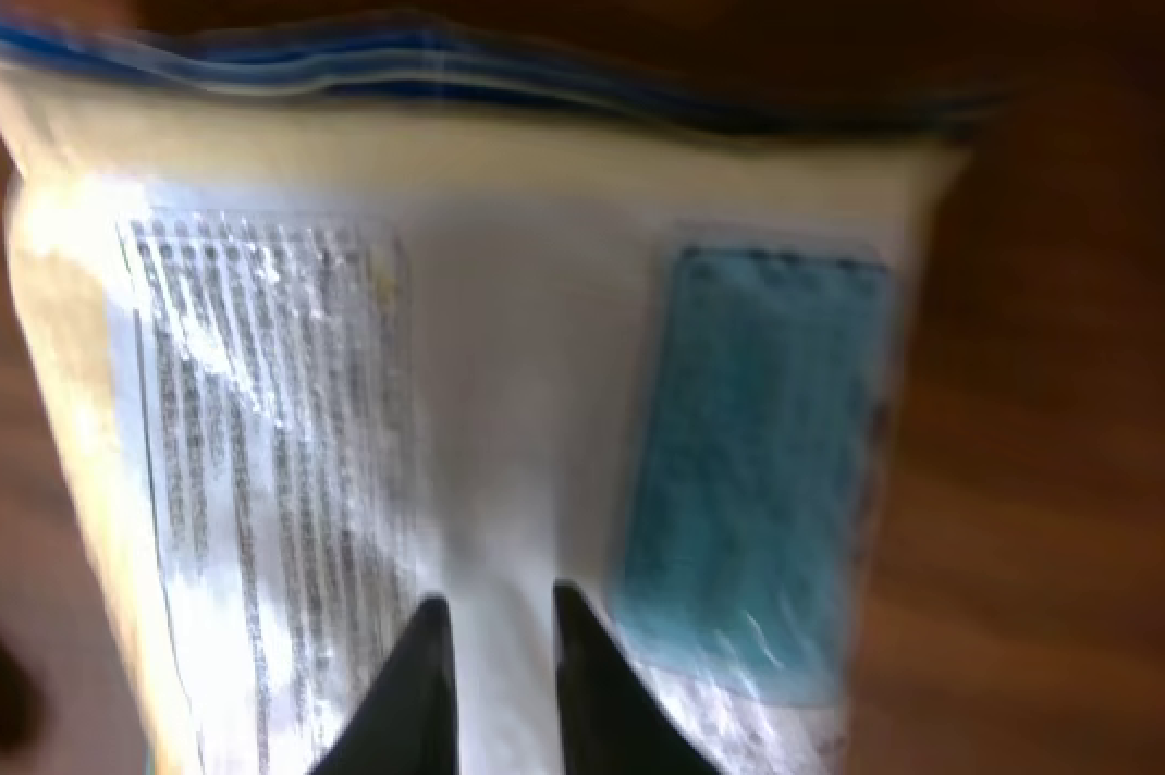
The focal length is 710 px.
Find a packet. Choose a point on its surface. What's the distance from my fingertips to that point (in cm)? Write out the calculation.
Where the fingertips would meet: at (477, 648), depth ≈ 9.5 cm
Packet: at (469, 294), depth ≈ 11.9 cm
Ahead = object depth - fingertip depth = 11.9 - 9.5 = 2.4 cm
Right of the fingertips ≈ -0.1 cm
Down from the fingertips ≈ -5.1 cm
Total distance = √(ahead² + right² + down²) = √(2.4² + (-0.1)² + (-5.1)²) = 5.6 cm
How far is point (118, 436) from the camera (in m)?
0.12
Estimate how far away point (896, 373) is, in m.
0.12
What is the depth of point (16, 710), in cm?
14.0
